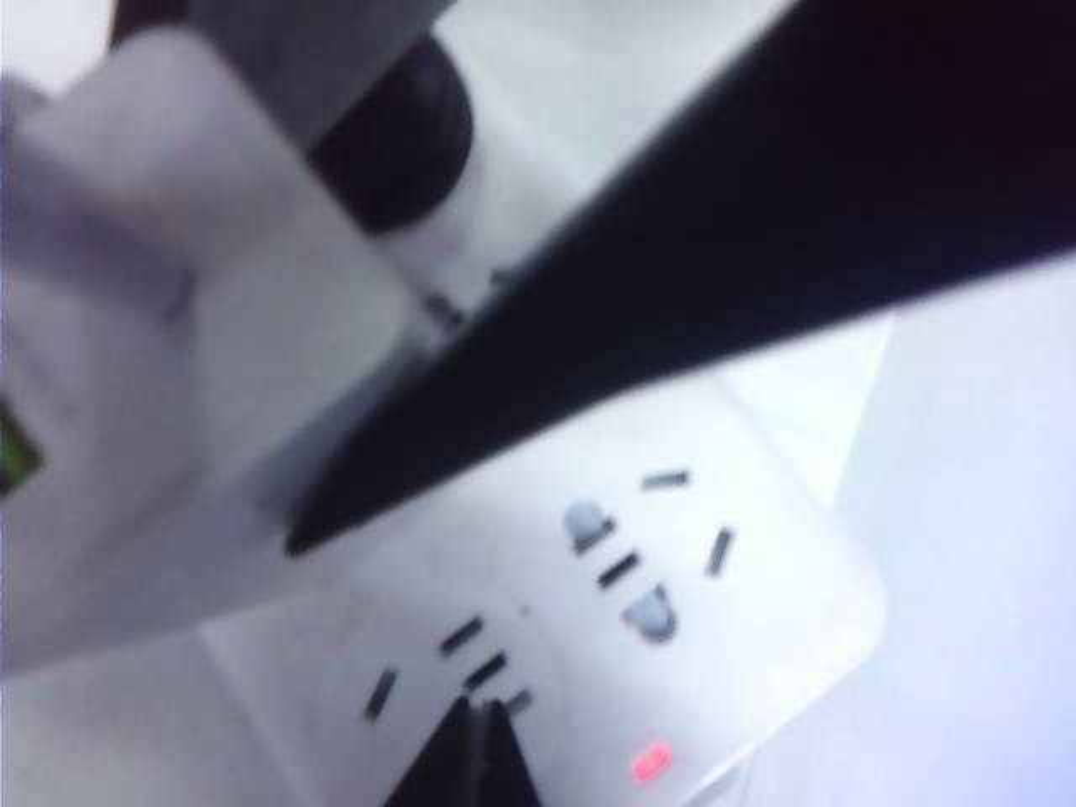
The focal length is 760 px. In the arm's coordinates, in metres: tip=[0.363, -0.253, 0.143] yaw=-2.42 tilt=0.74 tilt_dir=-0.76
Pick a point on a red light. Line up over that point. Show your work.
Red light: at (651, 762)
Where the gripper would land: (521, 668)
Offset right in the picture ~ 0.024 m
Offset up in the picture ~ -0.015 m
Picture right, in the arm's axes = (cos(yaw), sin(yaw)) = (cos(-2.42), sin(-2.42)) = (-0.751, -0.661)
Picture up, in the arm's axes = (-sin(yaw), cos(yaw)) = (0.661, -0.751)
Move = offset right * picture right + offset up * picture up = 0.024 * (-0.751, -0.661) + (-0.015) * (0.661, -0.751) = (-0.028, -0.005) m
Target = tip + move = (0.363, -0.253) + (-0.028, -0.005) = (0.335, -0.258) m
Length of the move = sqrt((-0.028)**2 + (-0.005)**2) = 0.028 m
Lined up already (within 0.02 m)? 0.028 >= 0.02, so no
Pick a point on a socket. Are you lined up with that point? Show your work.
Socket: at (706, 574)
Where the gripper would land: (521, 668)
Offset right in the picture ~ 0.035 m
Offset up in the picture ~ 0.019 m
Picture right, in the arm's axes = (cos(yaw), sin(yaw)) = (cos(-2.42), sin(-2.42)) = (-0.751, -0.661)
Picture up, in the arm's axes = (-sin(yaw), cos(yaw)) = (0.661, -0.751)
Move = offset right * picture right + offset up * picture up = 0.035 * (-0.751, -0.661) + 0.019 * (0.661, -0.751) = (-0.014, -0.037) m
Target = tip + move = (0.363, -0.253) + (-0.014, -0.037) = (0.349, -0.290) m
Length of the move = sqrt((-0.014)**2 + (-0.037)**2) = 0.040 m
Lined up (within 0.02 m)? 0.040 >= 0.02, so no
